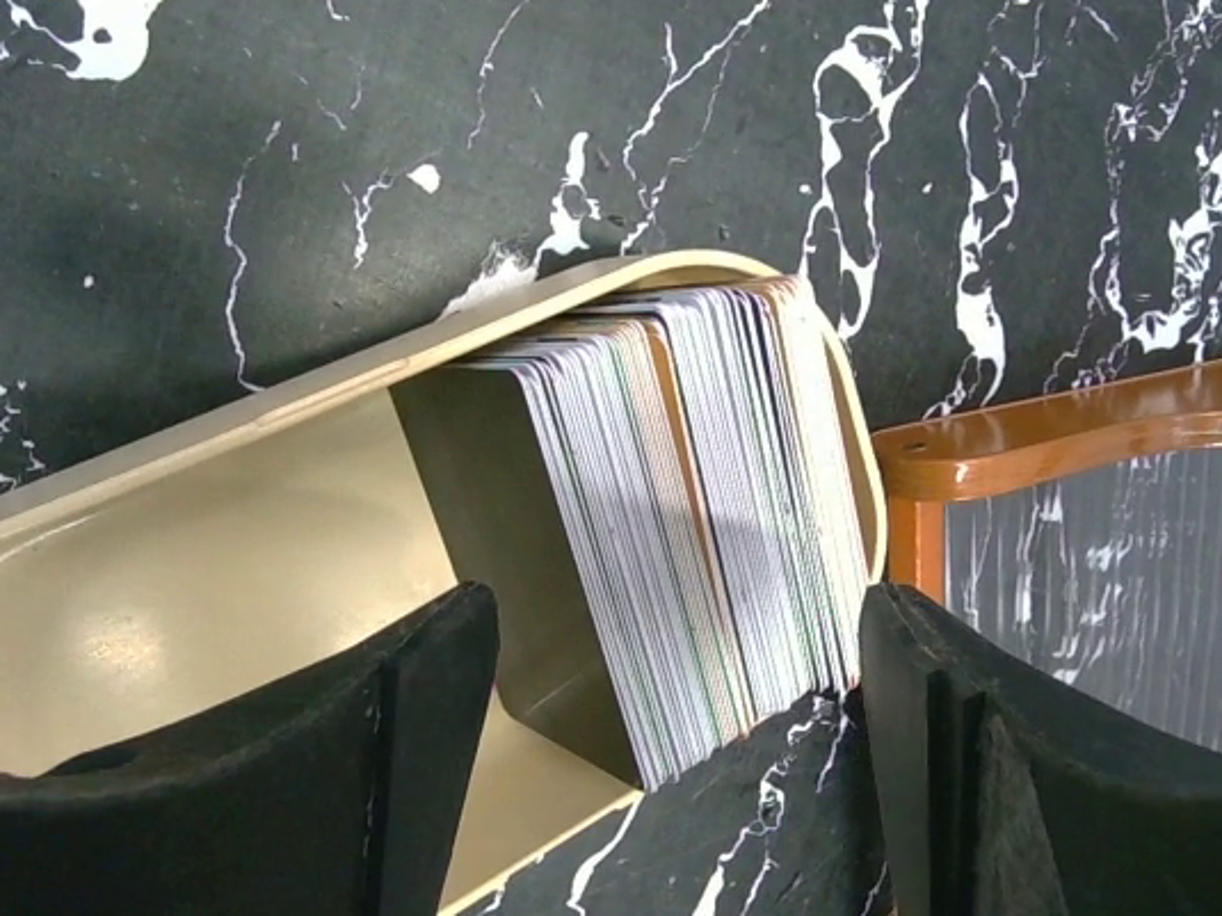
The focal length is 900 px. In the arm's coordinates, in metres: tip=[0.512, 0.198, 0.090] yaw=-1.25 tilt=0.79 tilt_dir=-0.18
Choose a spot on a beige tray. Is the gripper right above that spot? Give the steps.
Beige tray: at (229, 549)
Spot straight below the gripper: (643, 573)
Gap right in the picture ≈ -0.068 m
Gap up in the picture ≈ -0.001 m
Picture right, in the arm's axes = (cos(yaw), sin(yaw)) = (cos(-1.25), sin(-1.25)) = (0.315, -0.949)
Picture up, in the arm's axes = (-sin(yaw), cos(yaw)) = (0.949, 0.315)
Move = gap right * picture right + gap up * picture up = -0.068 * (0.315, -0.949) + (-0.001) * (0.949, 0.315) = (-0.022, 0.064) m
New position = tip + move = (0.512, 0.198) + (-0.022, 0.064) = (0.490, 0.262) m
Distance to move = sqrt((-0.022)^2 + 0.064^2) = 0.068 m
Lined up (within 0.02 m)? 0.068 >= 0.02, so no
